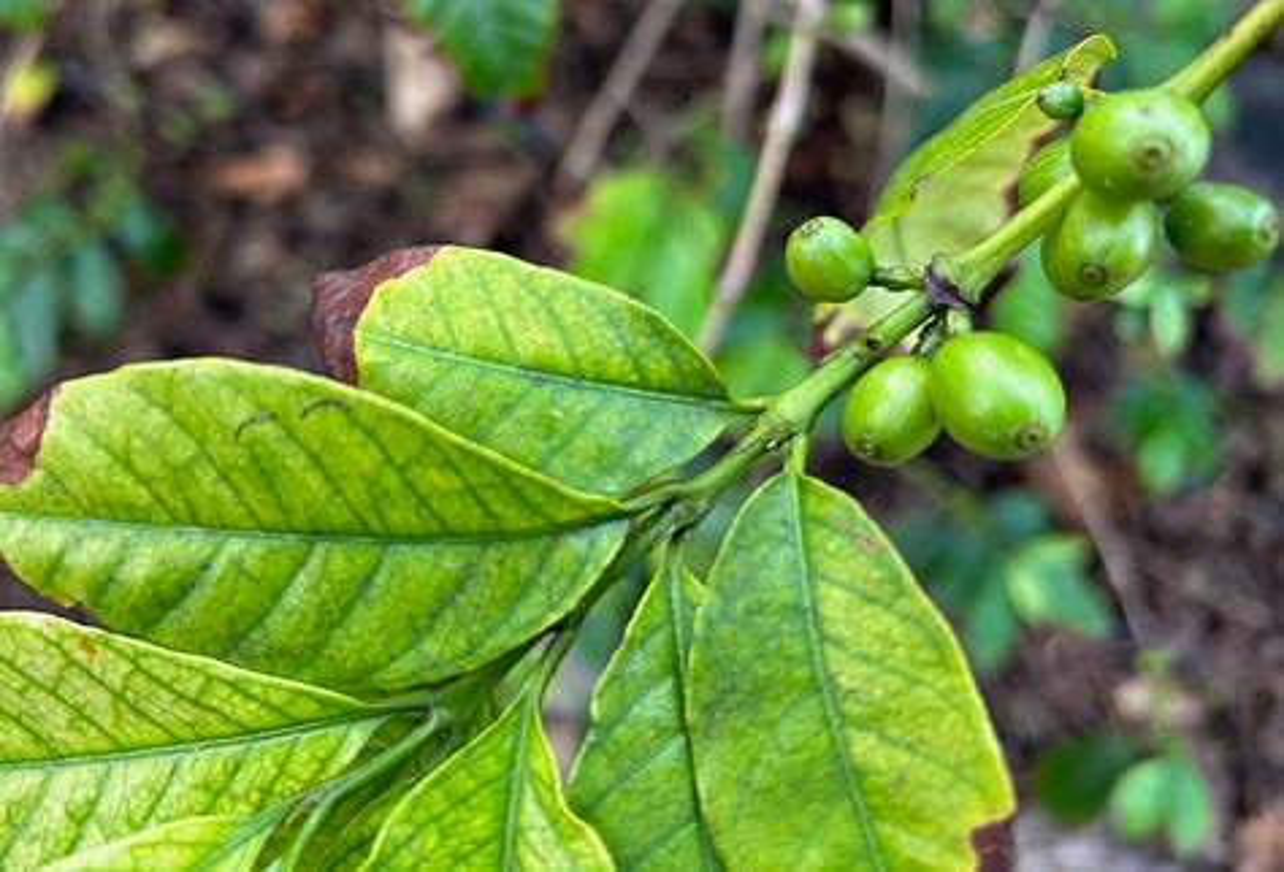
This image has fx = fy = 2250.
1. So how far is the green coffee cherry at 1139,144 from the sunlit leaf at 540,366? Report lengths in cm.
Approx. 6.7 cm
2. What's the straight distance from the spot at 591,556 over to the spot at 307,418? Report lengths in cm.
Approx. 3.3 cm
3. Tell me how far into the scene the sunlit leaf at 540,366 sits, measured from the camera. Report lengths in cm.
Approx. 24.3 cm
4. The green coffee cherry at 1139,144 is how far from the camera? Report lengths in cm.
Approx. 22.3 cm
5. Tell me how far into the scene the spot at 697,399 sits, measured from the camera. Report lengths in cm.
Approx. 24.7 cm
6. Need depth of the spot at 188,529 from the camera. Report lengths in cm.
Approx. 23.6 cm
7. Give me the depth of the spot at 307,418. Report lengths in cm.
Approx. 22.7 cm
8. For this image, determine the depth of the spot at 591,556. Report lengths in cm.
Approx. 23.4 cm
